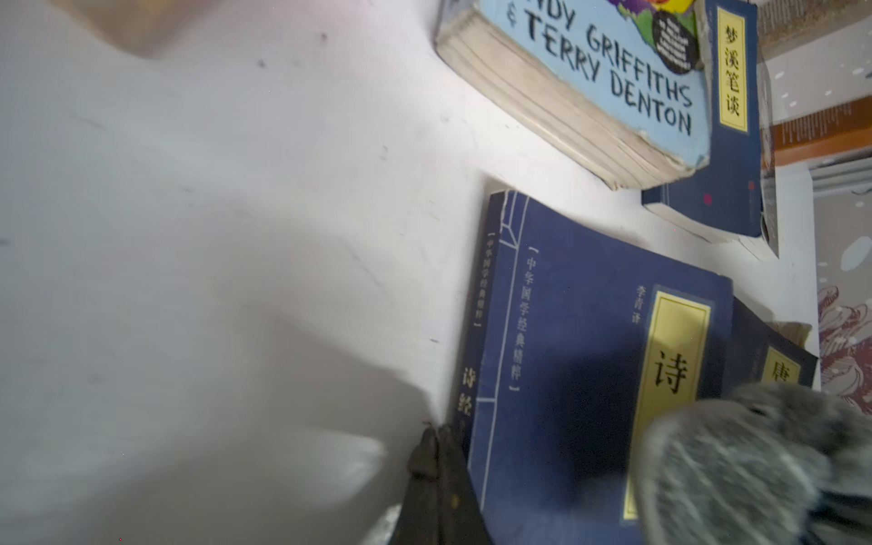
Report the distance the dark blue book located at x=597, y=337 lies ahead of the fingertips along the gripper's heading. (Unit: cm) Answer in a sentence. Looking down the gripper's axis, the fingertips are behind the dark blue book located at x=597, y=337 by 3.2cm.
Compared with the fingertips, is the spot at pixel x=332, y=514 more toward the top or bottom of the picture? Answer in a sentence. The spot at pixel x=332, y=514 is closer to the bottom edge than the fingertips.
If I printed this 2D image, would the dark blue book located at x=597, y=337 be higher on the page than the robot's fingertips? Yes.
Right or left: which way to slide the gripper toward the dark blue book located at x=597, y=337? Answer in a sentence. With the gripper as reference, the dark blue book located at x=597, y=337 sits to the right.
